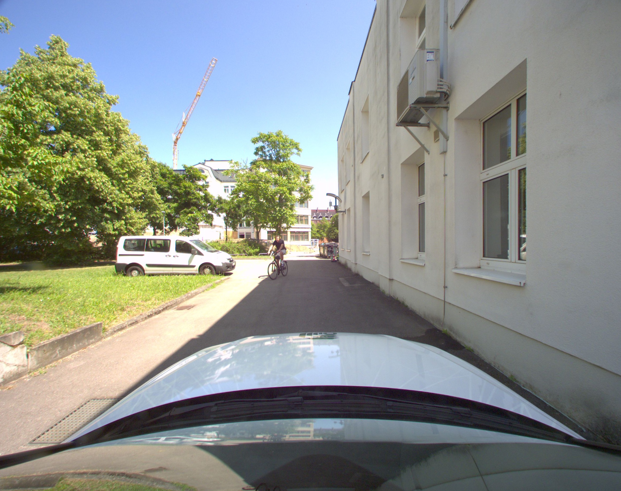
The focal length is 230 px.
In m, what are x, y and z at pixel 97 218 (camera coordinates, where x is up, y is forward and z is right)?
(1.59, 14.72, -13.78)

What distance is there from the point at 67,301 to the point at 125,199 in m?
13.3

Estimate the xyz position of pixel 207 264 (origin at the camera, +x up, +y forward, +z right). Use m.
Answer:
(-0.90, 10.34, -4.80)

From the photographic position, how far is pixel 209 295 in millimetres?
6978

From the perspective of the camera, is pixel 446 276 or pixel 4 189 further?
pixel 4 189

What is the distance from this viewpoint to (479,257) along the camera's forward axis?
3587mm

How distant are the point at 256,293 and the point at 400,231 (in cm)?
456

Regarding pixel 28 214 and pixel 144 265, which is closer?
pixel 144 265

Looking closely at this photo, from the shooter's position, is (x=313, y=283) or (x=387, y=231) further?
(x=313, y=283)

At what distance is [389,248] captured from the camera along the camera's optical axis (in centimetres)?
617

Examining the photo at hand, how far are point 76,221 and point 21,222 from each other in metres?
2.28

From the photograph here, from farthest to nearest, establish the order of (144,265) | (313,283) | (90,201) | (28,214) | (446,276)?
(90,201) > (28,214) > (144,265) > (313,283) > (446,276)

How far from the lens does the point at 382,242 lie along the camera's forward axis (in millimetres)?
6641

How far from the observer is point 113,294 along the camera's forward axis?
5967 mm

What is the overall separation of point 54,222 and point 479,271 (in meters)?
19.3

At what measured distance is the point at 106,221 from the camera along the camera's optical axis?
1537 cm

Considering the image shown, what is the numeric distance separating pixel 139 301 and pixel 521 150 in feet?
24.7

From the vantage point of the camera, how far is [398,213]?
5.72m

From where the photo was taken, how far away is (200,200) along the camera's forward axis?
25745mm

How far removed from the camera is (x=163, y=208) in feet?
77.9

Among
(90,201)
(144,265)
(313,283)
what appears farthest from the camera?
(90,201)

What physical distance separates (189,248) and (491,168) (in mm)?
12095

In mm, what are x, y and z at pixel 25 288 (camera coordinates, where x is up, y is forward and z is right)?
(-1055, 5575, -6946)
